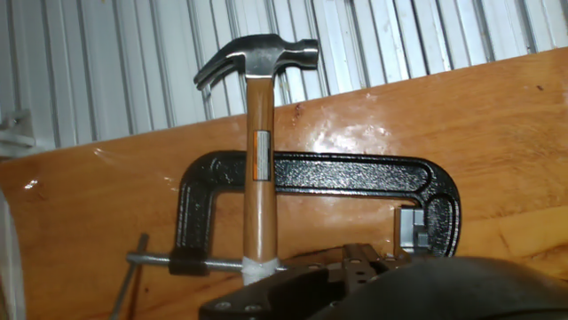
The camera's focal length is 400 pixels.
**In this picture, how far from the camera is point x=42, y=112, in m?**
0.474

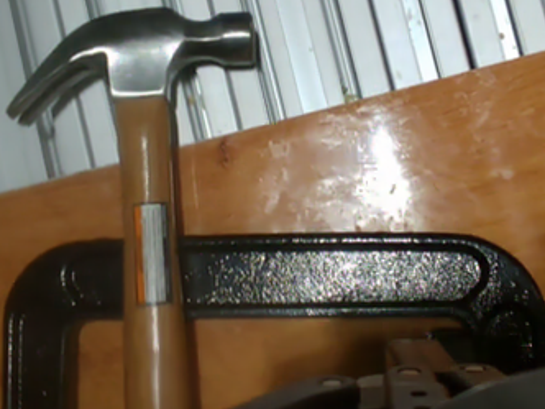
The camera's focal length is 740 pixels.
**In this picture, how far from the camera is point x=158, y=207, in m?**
0.395

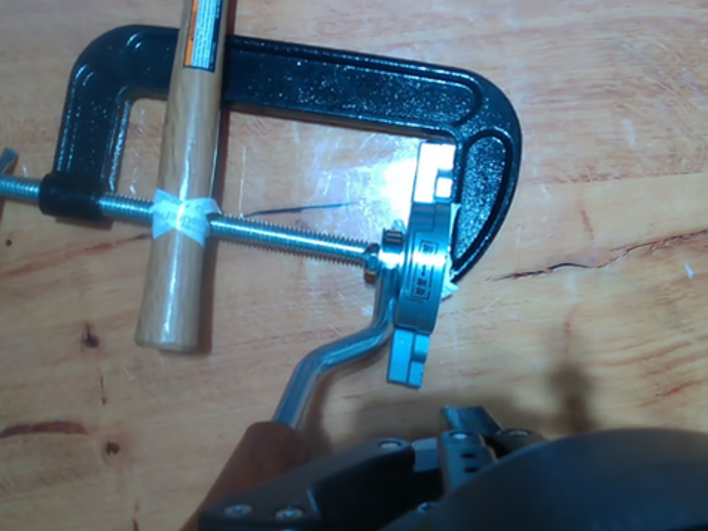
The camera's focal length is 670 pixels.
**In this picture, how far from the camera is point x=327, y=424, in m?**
0.441

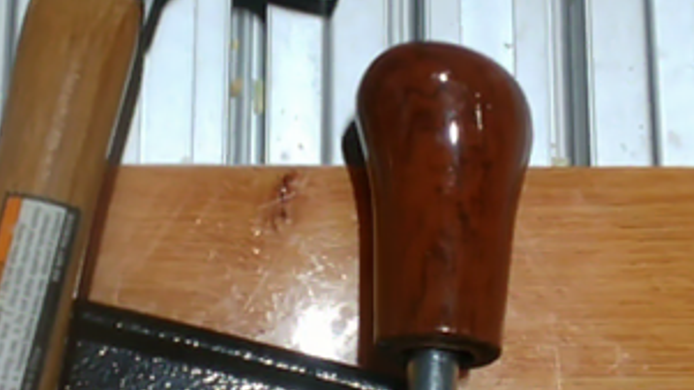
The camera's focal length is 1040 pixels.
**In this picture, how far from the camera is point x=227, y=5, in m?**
0.302

